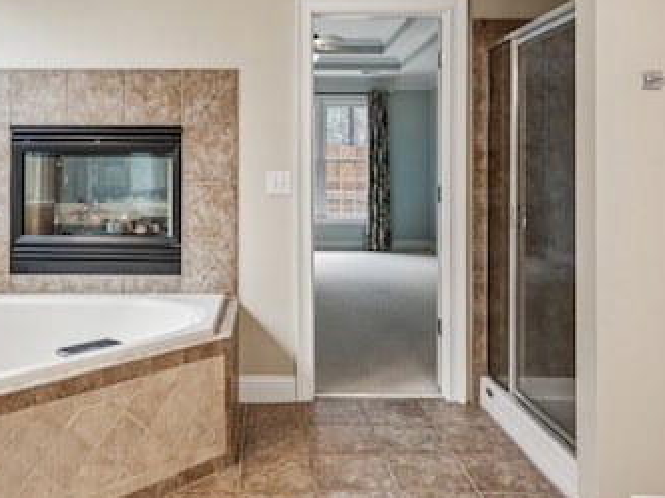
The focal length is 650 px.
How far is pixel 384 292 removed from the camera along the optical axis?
6.49 m

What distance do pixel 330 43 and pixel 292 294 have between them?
4192mm

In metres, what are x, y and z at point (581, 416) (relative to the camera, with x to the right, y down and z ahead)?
(0.77, 0.52, 2.22)

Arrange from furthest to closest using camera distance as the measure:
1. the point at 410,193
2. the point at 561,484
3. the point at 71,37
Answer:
the point at 410,193 > the point at 71,37 > the point at 561,484

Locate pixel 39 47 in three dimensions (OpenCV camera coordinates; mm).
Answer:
(-1466, -1006, 3039)

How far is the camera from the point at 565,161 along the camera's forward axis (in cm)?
253

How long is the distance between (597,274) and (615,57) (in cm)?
65

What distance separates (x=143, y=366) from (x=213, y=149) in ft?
4.28

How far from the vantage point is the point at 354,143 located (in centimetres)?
947

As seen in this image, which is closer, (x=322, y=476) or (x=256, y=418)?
(x=322, y=476)

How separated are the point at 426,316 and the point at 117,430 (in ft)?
11.9

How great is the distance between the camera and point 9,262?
315 centimetres

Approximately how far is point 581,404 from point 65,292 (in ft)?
7.70

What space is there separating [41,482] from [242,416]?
1.26 meters

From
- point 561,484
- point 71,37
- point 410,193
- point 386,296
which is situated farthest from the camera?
point 410,193

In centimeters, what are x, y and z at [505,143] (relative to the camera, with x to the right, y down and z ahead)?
(80, -51, 315)

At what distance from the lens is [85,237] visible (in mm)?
3229

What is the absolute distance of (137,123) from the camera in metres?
3.14

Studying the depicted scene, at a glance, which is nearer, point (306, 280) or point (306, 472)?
point (306, 472)

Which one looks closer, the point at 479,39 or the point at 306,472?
the point at 306,472

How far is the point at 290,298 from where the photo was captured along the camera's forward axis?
3330 millimetres

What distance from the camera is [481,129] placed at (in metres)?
3.31

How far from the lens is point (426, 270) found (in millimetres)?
7847
